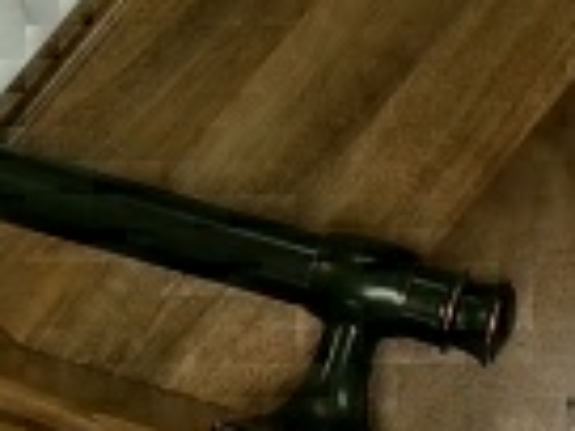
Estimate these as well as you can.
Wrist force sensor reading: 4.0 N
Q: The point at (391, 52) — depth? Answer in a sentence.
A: By my estimate, the point at (391, 52) is 44.5 cm from the camera.
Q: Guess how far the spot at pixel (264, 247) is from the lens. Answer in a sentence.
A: The camera depth at the spot at pixel (264, 247) is 37.5 cm.
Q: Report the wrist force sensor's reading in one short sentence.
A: The wrist force sensor reads 4.0 N.
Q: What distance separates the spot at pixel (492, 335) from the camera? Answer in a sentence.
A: From the lens, the spot at pixel (492, 335) is about 35.6 cm away.
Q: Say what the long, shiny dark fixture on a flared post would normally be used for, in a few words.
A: gripping or hanging things
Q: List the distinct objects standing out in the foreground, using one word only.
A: bar
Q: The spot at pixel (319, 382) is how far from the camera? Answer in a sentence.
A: The camera sees the spot at pixel (319, 382) at a depth of 36.5 cm.
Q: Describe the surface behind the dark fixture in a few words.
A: brown wood-grain surface
